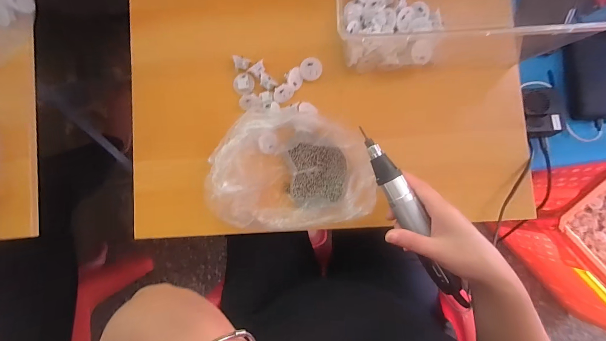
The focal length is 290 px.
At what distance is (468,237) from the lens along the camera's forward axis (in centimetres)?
30.3

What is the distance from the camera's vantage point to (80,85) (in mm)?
928

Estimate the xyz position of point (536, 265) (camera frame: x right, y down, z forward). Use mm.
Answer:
(704, 289, 905)

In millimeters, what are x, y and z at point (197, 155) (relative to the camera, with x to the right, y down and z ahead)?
(-202, -29, 539)

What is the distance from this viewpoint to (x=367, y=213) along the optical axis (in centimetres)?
39.8

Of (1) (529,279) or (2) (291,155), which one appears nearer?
(2) (291,155)

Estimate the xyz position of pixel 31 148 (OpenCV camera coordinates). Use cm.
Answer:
(-43.0, -3.5, 43.8)

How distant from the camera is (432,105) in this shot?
21.24 inches

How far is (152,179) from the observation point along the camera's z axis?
480 millimetres

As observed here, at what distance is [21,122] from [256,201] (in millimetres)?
398

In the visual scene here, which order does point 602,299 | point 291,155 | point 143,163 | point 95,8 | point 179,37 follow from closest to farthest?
point 291,155 → point 143,163 → point 179,37 → point 602,299 → point 95,8

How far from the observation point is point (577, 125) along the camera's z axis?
0.529 m

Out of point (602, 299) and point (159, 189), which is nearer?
point (159, 189)

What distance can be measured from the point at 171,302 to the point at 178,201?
271 millimetres

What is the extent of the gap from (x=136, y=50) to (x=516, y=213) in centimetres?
65.7

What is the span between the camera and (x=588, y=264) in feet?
2.280

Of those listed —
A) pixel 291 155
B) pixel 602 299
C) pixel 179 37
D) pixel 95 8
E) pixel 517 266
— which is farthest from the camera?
pixel 517 266

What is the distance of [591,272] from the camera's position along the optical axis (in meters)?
0.715

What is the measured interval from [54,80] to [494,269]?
1.193m

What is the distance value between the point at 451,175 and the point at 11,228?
2.359 feet

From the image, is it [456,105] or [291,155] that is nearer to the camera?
[291,155]

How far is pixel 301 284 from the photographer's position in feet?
1.630

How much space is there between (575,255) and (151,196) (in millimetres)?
929
